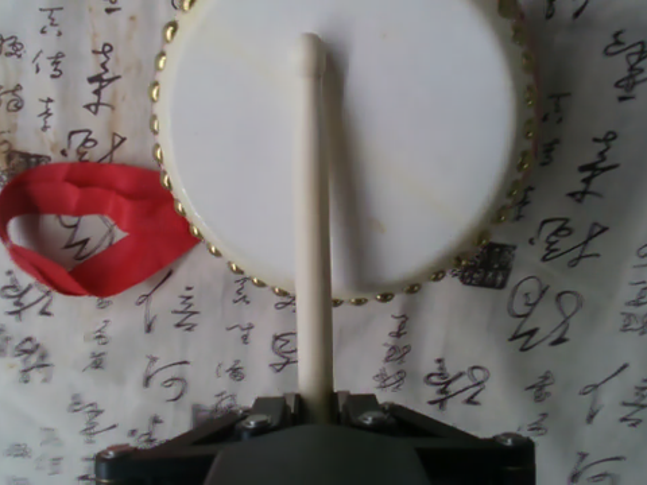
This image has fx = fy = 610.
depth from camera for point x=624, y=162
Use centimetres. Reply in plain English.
The distance between the lens and point x=624, y=162 is 34.7 centimetres.
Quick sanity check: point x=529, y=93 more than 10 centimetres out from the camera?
yep
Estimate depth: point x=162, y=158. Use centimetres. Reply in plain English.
Point x=162, y=158 is at a depth of 26.8 centimetres.
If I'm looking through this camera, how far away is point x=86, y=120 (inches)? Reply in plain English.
Point x=86, y=120 is at a depth of 15.0 inches.
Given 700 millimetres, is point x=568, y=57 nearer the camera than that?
yep
